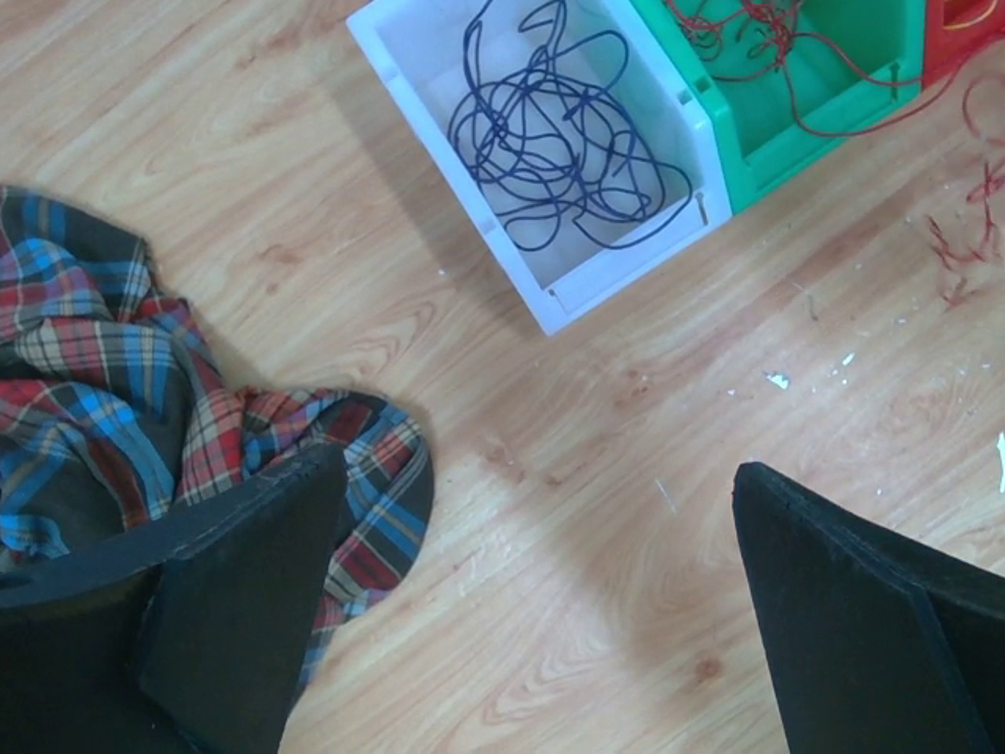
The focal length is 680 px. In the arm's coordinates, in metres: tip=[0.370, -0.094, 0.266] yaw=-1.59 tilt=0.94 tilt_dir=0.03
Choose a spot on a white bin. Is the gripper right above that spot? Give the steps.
White bin: pixel (567, 275)
Going straight down, the gripper lands at: (566, 444)
Offset right in the picture ≈ 0.000 m
Offset up in the picture ≈ 0.089 m
Picture right, in the arm's axes = (cos(yaw), sin(yaw)) = (cos(-1.59), sin(-1.59)) = (-0.019, -1.000)
Picture up, in the arm's axes = (-sin(yaw), cos(yaw)) = (1.000, -0.019)
Move = offset right × picture right + offset up × picture up = 0.000 × (-0.019, -1.000) + 0.089 × (1.000, -0.019) = (0.089, -0.002) m
New position = tip + move = (0.370, -0.094) + (0.089, -0.002) = (0.459, -0.096) m
Distance to move = √(0.089² + (-0.002)²) = 0.089 m
Lined up (within 0.02 m)? 0.089 ≥ 0.02, so no
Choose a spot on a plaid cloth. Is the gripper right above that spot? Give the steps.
Plaid cloth: pixel (58, 424)
Going straight down, the gripper lands at: (566, 444)
Offset right in the picture ≈ -0.257 m
Offset up in the picture ≈ 0.005 m
Picture right, in the arm's axes = (cos(yaw), sin(yaw)) = (cos(-1.59), sin(-1.59)) = (-0.019, -1.000)
Picture up, in the arm's axes = (-sin(yaw), cos(yaw)) = (1.000, -0.019)
Move = offset right × picture right + offset up × picture up = -0.257 × (-0.019, -1.000) + 0.005 × (1.000, -0.019) = (0.010, 0.257) m
New position = tip + move = (0.370, -0.094) + (0.010, 0.257) = (0.380, 0.163) m
Distance to move = √(0.010² + 0.257²) = 0.257 m
Lined up (within 0.02 m)? 0.257 ≥ 0.02, so no
